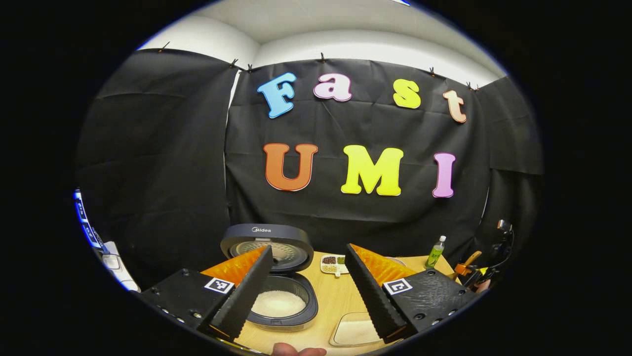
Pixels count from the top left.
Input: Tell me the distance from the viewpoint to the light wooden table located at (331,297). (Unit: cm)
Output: 41.0
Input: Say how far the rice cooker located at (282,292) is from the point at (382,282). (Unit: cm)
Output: 48.1
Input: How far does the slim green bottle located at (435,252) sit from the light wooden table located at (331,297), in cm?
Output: 48.9
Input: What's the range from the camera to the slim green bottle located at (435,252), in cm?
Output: 47.3
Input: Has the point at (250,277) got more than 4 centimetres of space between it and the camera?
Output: Yep.
